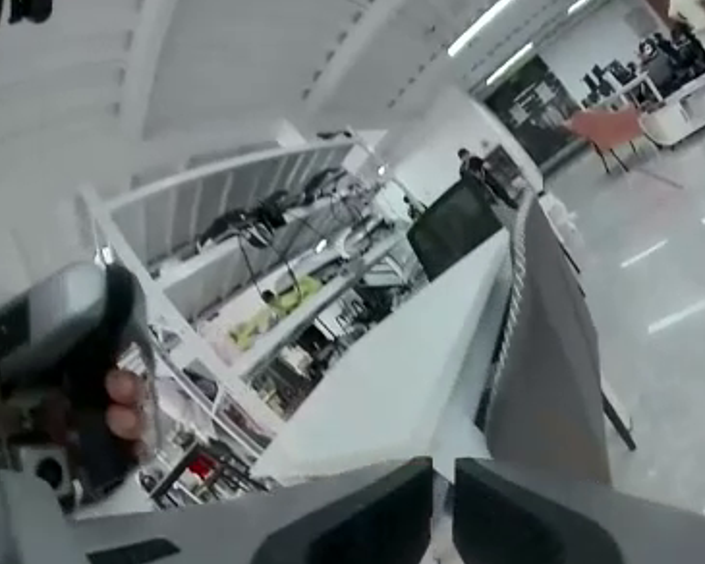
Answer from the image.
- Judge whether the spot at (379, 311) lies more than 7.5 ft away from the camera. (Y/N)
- N.
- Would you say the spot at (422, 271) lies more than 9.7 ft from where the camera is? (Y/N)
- N.
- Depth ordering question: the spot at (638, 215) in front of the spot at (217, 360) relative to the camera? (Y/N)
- N.
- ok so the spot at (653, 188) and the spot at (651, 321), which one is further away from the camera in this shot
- Looking at the spot at (653, 188) and the spot at (651, 321), the one further back is the spot at (653, 188).
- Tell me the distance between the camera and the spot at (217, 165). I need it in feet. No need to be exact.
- The distance between the lens and the spot at (217, 165) is 5 ft.
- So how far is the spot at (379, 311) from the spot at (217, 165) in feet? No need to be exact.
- As the crow flies, the spot at (379, 311) to the spot at (217, 165) is 4 ft.
